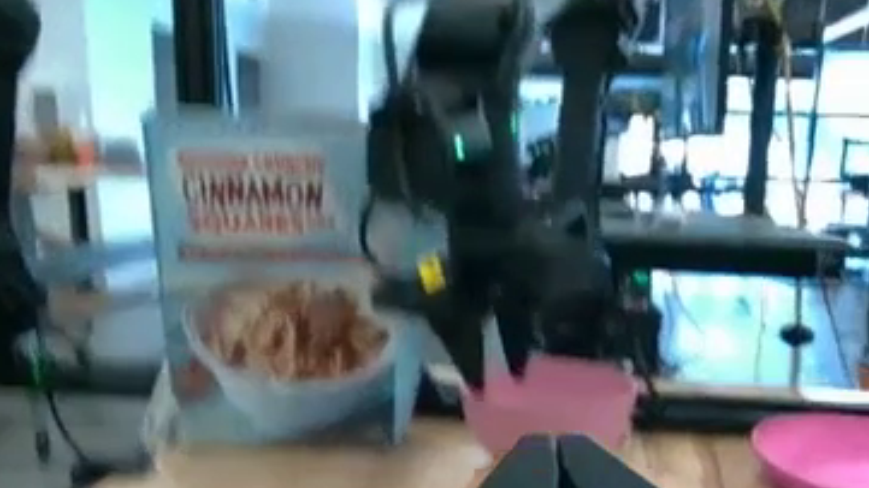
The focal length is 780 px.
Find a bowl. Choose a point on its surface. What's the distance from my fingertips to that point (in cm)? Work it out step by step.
Where the fingertips would meet: pixel (564, 462), depth ≈ 10.9 cm
Bowl: pixel (550, 409), depth ≈ 65.3 cm
Ahead = object depth - fingertip depth = 65.3 - 10.9 = 54.4 cm
Right of the fingertips ≈ 4.1 cm
Down from the fingertips ≈ 4.9 cm
Total distance = √(ahead² + right² + down²) = √(54.4² + 4.1² + 4.9²) = 54.8 cm
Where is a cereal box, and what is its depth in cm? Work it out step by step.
Location: (292, 361)
Edge pixels: (275, 122), (303, 438)
Span in the image = √((303 - 275)² + (438 - 122)²) = 317 px
Real span ≈ 26.5 cm
Distance from the camera = focal length · real span / span in the image = 780 · 26.5 / 317 = 65.2 cm
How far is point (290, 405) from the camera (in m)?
0.669
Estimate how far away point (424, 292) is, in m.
0.510
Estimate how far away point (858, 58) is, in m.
4.700
